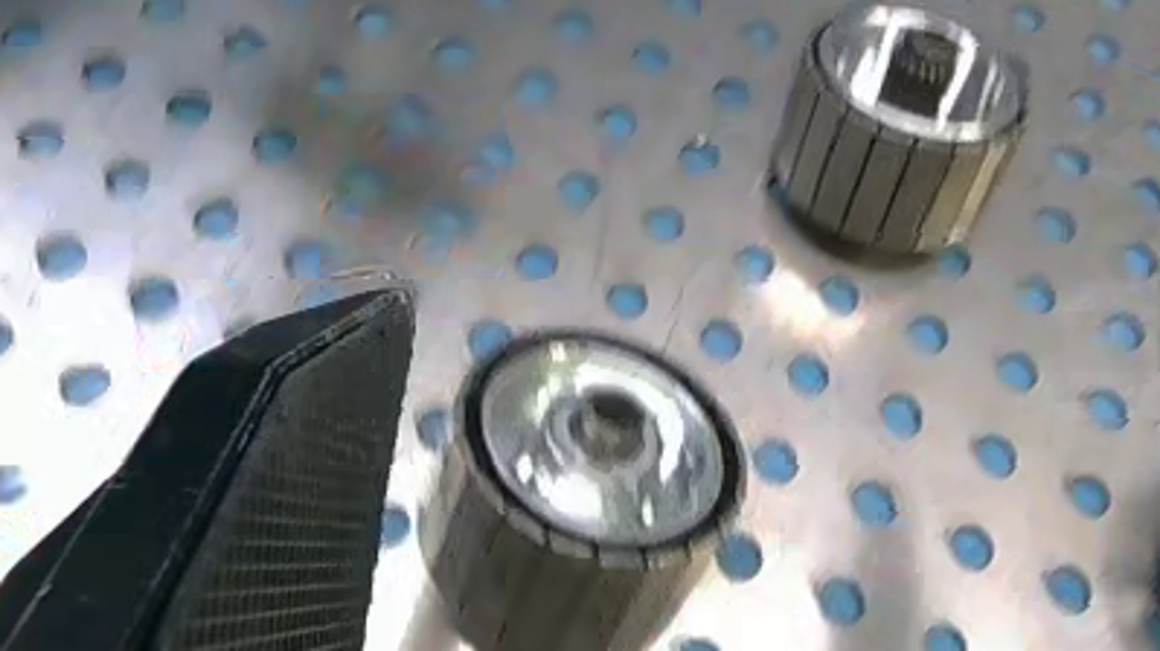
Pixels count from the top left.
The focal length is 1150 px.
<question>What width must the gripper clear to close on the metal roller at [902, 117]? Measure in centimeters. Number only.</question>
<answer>3.4</answer>
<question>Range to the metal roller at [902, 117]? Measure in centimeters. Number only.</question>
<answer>16.6</answer>
